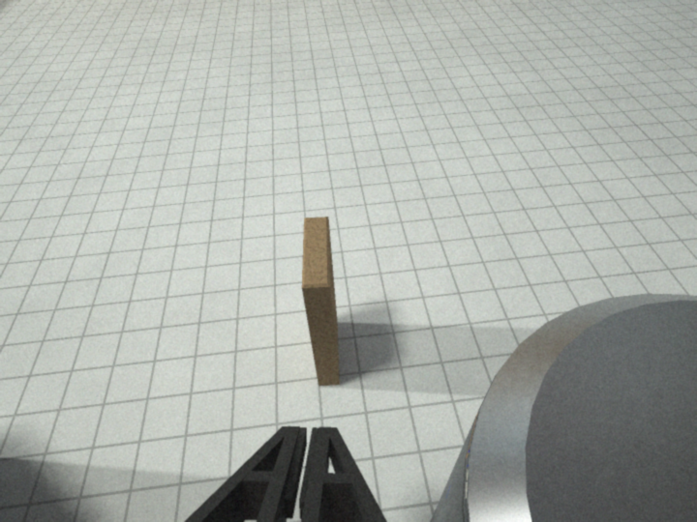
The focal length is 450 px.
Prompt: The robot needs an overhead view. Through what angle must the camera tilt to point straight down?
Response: 42 deg

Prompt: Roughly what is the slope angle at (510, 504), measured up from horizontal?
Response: 45 deg

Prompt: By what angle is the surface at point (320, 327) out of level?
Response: 90 deg

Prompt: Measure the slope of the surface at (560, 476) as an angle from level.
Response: 0 deg

